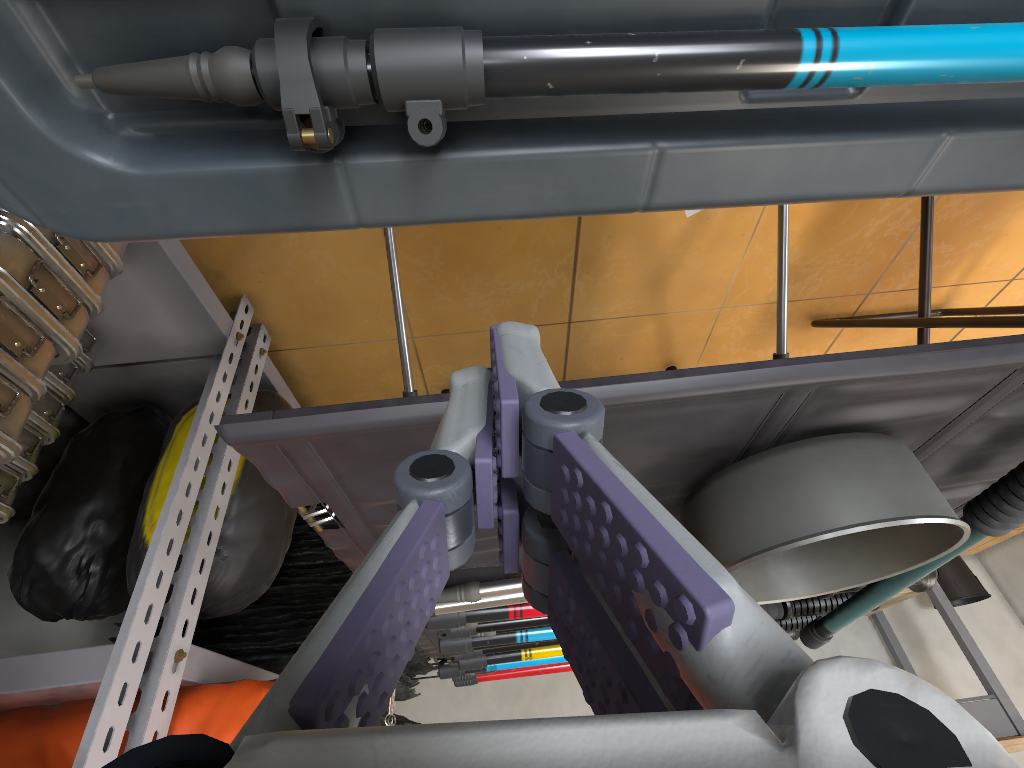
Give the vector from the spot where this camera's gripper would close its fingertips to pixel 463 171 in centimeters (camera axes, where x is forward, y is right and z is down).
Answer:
(7.2, -1.6, -9.7)

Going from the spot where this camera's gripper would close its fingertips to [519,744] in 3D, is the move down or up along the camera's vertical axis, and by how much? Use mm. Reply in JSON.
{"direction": "down", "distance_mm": 19}

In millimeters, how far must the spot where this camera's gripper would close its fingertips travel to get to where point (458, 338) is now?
821

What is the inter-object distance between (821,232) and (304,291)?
2.882 feet

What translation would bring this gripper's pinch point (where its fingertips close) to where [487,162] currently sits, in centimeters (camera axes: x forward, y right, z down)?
(7.0, -0.6, -10.0)

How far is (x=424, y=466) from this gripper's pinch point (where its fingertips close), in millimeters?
40

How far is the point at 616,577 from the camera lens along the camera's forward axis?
65 millimetres

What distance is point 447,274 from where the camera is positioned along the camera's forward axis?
0.816 meters

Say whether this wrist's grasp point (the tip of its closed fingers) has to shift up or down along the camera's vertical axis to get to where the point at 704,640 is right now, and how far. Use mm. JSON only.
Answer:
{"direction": "down", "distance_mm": 17}

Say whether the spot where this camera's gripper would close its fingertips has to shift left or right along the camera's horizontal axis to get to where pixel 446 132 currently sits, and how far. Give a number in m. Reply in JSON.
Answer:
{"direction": "left", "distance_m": 0.022}

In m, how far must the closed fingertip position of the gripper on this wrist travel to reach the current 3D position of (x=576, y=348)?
0.885

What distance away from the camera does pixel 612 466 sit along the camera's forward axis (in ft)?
0.236

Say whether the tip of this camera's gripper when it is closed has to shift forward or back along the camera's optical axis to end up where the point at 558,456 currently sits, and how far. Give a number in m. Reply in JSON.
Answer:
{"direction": "back", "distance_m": 0.050}

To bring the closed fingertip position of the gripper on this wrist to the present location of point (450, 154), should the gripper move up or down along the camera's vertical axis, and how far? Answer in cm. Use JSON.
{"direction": "up", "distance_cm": 10.2}

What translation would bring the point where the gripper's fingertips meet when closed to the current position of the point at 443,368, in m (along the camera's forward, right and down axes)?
(0.874, -0.136, -0.042)

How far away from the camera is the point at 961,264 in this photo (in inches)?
36.65

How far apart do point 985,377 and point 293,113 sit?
35.6 cm

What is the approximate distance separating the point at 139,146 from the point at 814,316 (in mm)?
1118

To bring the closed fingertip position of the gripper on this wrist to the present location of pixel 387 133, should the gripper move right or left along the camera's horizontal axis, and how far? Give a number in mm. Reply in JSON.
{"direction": "left", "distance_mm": 46}

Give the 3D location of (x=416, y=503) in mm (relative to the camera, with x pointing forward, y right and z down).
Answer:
(86, -17, 21)
